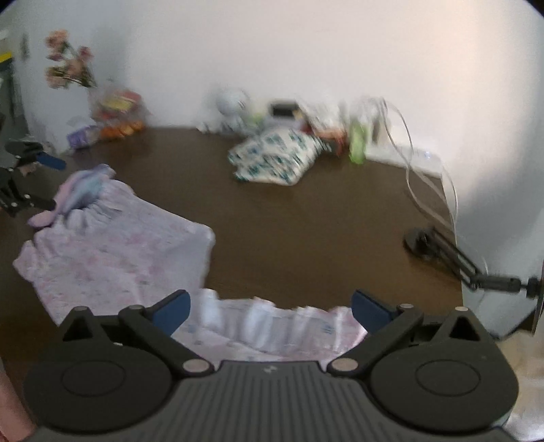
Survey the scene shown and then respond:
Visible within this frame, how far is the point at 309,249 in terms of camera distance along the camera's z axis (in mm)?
330

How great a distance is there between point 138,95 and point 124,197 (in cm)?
67.4

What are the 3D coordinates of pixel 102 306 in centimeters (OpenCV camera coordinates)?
(-20.9, 9.4, 25.0)

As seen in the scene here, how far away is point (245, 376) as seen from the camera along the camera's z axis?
0.05m

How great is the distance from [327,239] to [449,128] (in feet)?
1.46

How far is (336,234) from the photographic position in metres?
0.35

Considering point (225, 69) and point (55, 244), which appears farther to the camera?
point (225, 69)

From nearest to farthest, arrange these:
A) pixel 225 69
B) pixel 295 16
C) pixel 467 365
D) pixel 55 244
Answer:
pixel 467 365 < pixel 55 244 < pixel 295 16 < pixel 225 69

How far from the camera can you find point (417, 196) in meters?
0.42

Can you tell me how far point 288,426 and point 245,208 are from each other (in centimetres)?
37.7

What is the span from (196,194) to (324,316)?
319 mm

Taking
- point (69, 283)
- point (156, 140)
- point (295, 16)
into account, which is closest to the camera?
point (69, 283)

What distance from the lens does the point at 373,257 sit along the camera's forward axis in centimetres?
31.3

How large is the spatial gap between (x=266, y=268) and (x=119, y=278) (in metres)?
0.20

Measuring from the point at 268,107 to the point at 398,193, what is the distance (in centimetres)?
43.2

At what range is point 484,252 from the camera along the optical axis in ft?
1.90

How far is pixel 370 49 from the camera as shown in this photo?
0.44 m

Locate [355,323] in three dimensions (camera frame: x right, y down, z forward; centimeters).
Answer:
(7.6, 8.6, 21.5)

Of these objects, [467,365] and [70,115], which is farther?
[70,115]

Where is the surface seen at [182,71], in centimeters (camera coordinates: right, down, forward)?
(-29.9, -52.3, 67.6)

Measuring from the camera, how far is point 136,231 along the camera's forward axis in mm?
347

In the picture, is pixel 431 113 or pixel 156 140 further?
pixel 156 140

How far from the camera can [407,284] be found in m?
0.28
